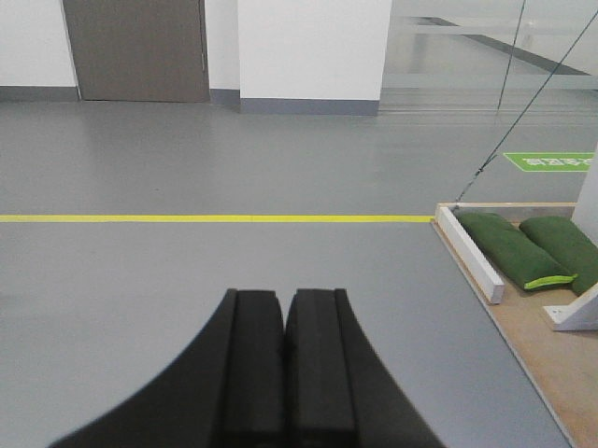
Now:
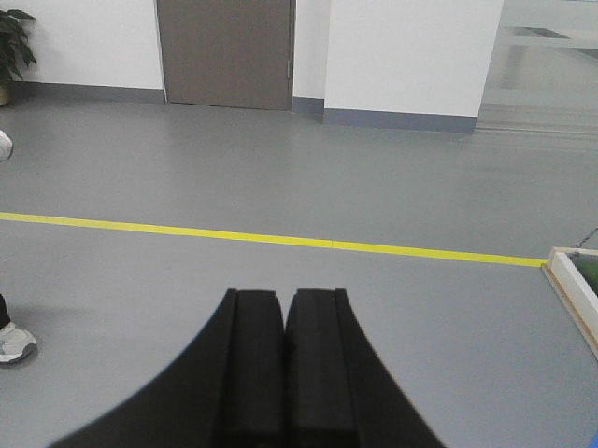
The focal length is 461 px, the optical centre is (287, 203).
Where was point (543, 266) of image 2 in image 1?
[432, 221]
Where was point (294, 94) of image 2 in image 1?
[211, 86]
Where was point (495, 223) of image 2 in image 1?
[394, 190]
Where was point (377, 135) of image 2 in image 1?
[292, 121]
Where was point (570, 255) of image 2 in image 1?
[451, 208]
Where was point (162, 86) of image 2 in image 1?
[74, 84]
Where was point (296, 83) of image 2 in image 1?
[212, 75]
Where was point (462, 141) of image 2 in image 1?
[367, 122]
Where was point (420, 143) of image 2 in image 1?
[330, 126]
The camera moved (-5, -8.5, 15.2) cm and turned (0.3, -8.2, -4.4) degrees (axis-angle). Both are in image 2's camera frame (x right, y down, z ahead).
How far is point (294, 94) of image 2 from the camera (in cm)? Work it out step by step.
Same point in image 1: (211, 86)
Lens distortion: small
Without the rotation = (211, 86) rotated by (-0.3, 8.2, 4.4) degrees = (287, 87)
Disparity in x = 287 - 294 = -7 px, too small to triangulate
Estimated depth ~ 317.0 cm
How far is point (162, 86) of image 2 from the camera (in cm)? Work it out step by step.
Same point in image 1: (74, 84)
Lens distortion: small
Without the rotation = (74, 84) rotated by (-0.3, 8.2, 4.4) degrees = (159, 80)
Disparity in y = 80 - 86 = -6 px, too small to triangulate
Estimated depth ~ 326.0 cm
